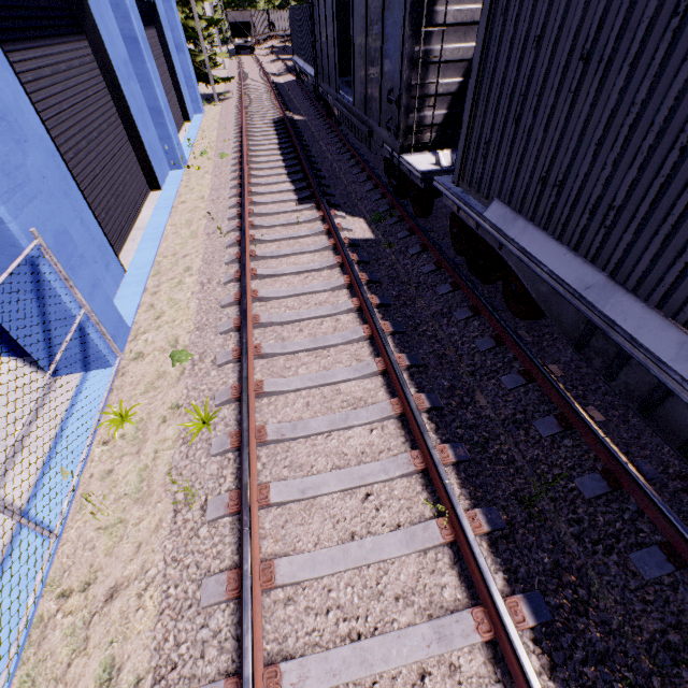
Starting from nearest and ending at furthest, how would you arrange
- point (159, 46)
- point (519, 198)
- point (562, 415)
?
1. point (562, 415)
2. point (519, 198)
3. point (159, 46)

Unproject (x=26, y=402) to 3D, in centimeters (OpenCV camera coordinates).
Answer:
(-463, 85, 501)

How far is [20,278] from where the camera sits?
428 centimetres

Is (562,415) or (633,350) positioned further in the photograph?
(562,415)

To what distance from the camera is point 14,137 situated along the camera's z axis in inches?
192

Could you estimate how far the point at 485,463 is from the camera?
4.09 metres

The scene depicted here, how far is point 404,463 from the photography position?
13.0ft

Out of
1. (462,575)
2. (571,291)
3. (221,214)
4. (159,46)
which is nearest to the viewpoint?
(462,575)

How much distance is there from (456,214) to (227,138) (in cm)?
1339

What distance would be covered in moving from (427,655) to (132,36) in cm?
1521

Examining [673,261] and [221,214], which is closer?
[673,261]

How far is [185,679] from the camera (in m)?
2.87

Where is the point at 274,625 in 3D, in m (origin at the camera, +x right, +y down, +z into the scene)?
(-0.62, 2.50, 3.06)

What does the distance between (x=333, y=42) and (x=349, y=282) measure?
10.0 m

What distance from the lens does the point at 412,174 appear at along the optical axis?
7617 millimetres

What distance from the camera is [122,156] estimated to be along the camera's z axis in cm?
929

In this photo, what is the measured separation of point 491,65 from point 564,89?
60.6 inches

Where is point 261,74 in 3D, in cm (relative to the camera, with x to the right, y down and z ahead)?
(-718, -2352, 3005)

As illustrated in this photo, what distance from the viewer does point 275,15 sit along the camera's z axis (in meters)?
63.4

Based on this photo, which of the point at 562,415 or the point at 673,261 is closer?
the point at 673,261

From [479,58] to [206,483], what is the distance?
684cm

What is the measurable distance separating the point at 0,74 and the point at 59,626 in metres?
6.94

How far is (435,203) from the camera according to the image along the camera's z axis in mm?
9352
